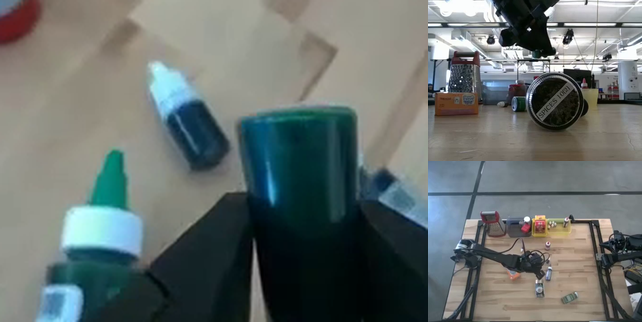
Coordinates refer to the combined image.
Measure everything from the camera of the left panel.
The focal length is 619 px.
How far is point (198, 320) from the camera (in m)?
0.063
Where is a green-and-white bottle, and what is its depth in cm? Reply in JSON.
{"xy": [90, 240], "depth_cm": 20.3}
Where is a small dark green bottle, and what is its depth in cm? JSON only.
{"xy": [301, 155], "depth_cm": 9.4}
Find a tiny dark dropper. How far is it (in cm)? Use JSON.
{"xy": [183, 123], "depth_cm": 24.0}
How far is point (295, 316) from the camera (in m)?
0.095
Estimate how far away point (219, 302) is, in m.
0.068
